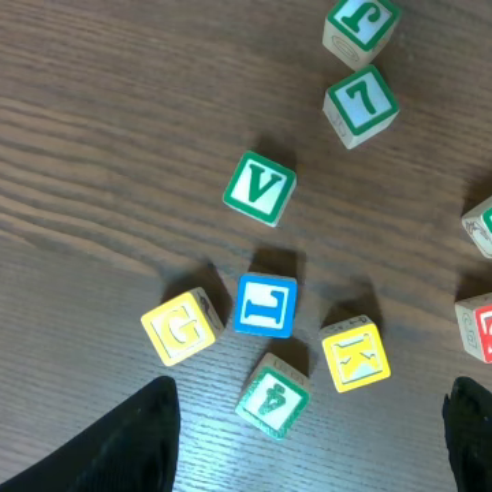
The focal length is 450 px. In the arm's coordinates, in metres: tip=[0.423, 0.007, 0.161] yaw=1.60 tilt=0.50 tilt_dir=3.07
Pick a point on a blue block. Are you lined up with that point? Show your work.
Blue block: pixel (268, 293)
Spot straight below the gripper: (292, 321)
Offset right in the image ≈ -0.013 m
Offset up in the image ≈ 0.014 m
Image right, in the arm's axes = (cos(yaw), sin(yaw)) = (cos(1.60), sin(1.60)) = (-0.029, 1.000)
Image up, in the arm's axes = (-sin(yaw), cos(yaw)) = (-1.000, -0.029)
Move = offset right × image right + offset up × image up = -0.013 × (-0.029, 1.000) + 0.014 × (-1.000, -0.029) = (-0.014, -0.013) m
New position = tip + move = (0.423, 0.007) + (-0.014, -0.013) = (0.409, -0.006) m
Distance to move = √((-0.014)² + (-0.013)²) = 0.019 m
Lined up (within 0.02 m)? 0.019 < 0.02, so yes
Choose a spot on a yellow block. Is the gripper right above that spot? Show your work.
Yellow block: pixel (353, 347)
Spot straight below the gripper: (292, 321)
Offset right in the image ≈ 0.033 m
Offset up in the image ≈ -0.014 m
Image right, in the arm's axes = (cos(yaw), sin(yaw)) = (cos(1.60), sin(1.60)) = (-0.029, 1.000)
Image up, in the arm's axes = (-sin(yaw), cos(yaw)) = (-1.000, -0.029)
Move = offset right × image right + offset up × image up = 0.033 × (-0.029, 1.000) + (-0.014) × (-1.000, -0.029) = (0.013, 0.033) m
New position = tip + move = (0.423, 0.007) + (0.013, 0.033) = (0.436, 0.040) m
Distance to move = √(0.013² + 0.033²) = 0.035 m
Lined up (within 0.02 m)? 0.035 ≥ 0.02, so no
